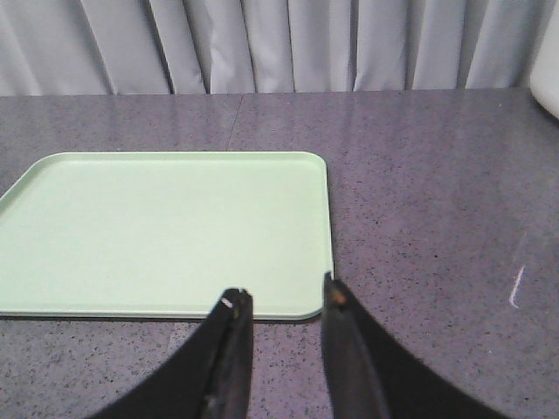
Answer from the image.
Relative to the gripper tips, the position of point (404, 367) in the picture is lower.
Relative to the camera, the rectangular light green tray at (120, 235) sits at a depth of 45.1 cm.
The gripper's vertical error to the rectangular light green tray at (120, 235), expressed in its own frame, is 12.3 cm down.
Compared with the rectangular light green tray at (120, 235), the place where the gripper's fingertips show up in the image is lower.
